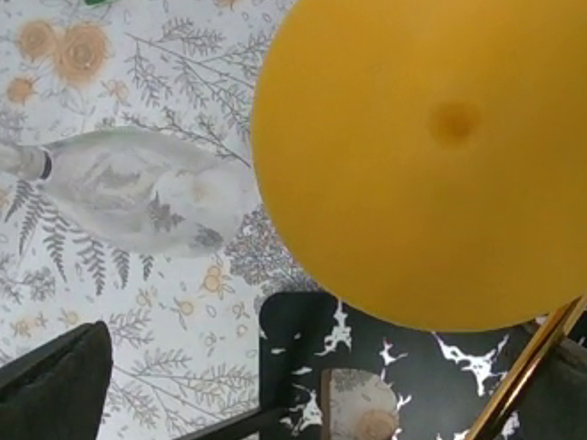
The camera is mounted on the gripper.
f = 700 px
> distance camera the spot at <15, 6>
Depth: 0.527 m.
> Estimate the distance from the camera to the spot at <281, 48>.
Approximately 0.135 m.
> Tell me the distance between the camera and the spot at <121, 73>.
Approximately 0.492 m.
> For this image, determine the depth of the spot at <295, 82>.
About 0.133 m from the camera.
> How much greater is the camera distance to the spot at <23, 11> than to the spot at <401, 396>?
I'd say 0.136 m.
